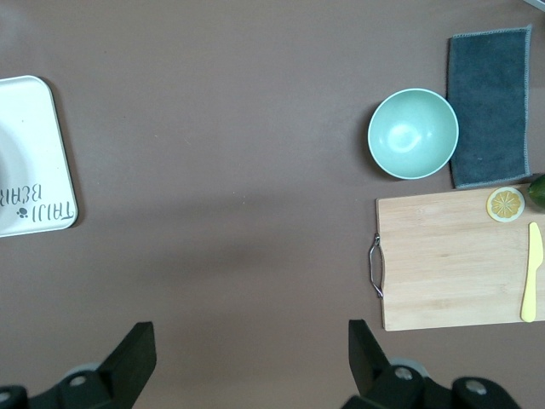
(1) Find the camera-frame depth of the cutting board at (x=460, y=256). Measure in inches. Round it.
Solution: Approximately 22 inches
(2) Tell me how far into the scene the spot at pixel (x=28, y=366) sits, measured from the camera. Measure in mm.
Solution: Approximately 637 millimetres
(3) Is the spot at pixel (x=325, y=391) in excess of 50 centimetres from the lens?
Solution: Yes
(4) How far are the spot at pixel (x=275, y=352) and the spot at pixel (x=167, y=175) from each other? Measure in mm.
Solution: Approximately 374 millimetres
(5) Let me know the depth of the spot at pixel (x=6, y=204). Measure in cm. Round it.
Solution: Approximately 59 centimetres
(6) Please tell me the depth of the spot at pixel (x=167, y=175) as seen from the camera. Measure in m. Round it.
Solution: Approximately 0.57 metres
